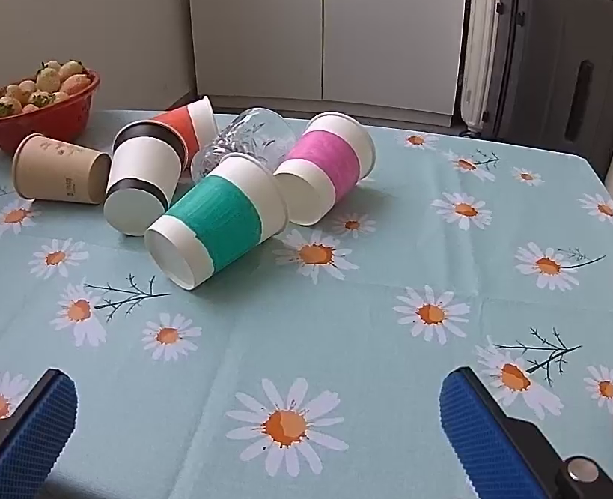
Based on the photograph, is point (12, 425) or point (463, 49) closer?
point (12, 425)

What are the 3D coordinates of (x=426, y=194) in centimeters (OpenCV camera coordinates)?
(12.0, -5.4, 44.5)

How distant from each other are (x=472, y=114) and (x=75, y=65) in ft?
4.207

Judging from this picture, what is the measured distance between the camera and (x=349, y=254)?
369 millimetres

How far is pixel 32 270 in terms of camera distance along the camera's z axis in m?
0.339

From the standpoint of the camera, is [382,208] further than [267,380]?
Yes

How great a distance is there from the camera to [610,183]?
3.588ft

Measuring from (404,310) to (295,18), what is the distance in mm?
1487

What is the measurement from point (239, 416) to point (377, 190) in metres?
0.274

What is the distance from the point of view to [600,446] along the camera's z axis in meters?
0.224

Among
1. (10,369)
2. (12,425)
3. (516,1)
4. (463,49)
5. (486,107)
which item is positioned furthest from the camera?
(463,49)

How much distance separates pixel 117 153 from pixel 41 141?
0.095 meters

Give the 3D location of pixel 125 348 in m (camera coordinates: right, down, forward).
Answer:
(-0.118, 0.066, 0.282)

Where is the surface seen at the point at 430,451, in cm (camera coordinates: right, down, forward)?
(7.1, 11.1, 23.2)

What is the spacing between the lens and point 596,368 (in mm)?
272

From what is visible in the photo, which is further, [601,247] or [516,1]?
[516,1]

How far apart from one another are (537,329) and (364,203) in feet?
0.651

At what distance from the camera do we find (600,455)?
0.717 feet

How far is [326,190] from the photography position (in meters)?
0.373

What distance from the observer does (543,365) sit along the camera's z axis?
27.8 cm

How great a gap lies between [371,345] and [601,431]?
0.169 meters

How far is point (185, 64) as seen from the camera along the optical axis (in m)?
1.672

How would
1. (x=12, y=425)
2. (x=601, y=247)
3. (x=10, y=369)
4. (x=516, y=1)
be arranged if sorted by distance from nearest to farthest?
(x=12, y=425) < (x=10, y=369) < (x=601, y=247) < (x=516, y=1)
